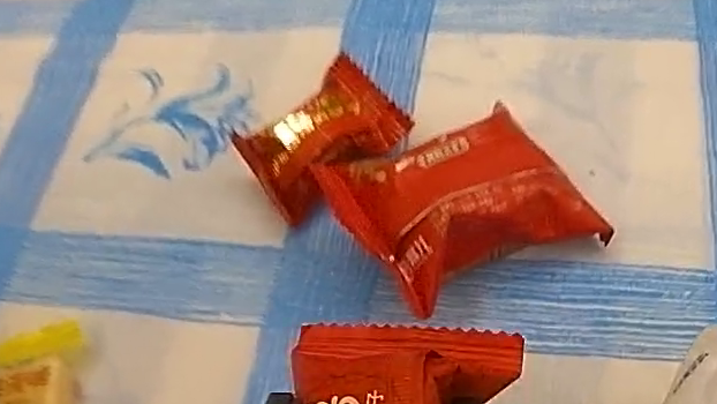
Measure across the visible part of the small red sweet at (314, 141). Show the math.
Physical size ≈ 4.5 cm
Opposite edges: (259, 185), (379, 90)
Size in pixels = √((379 − 259)² + (185 − 90)²) = 153 px
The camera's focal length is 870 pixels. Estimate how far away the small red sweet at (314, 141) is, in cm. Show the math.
Distance from the camera = focal length × physical size / size in pixels = 870 × 4.5 / 153 = 25.6 cm
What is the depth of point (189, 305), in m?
0.239
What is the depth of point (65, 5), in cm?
33.5
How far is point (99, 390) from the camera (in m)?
0.227
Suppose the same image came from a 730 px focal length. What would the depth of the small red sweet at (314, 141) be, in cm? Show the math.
Distance from the camera = focal length × physical size / size in pixels = 730 × 4.5 / 153 = 21.5 cm
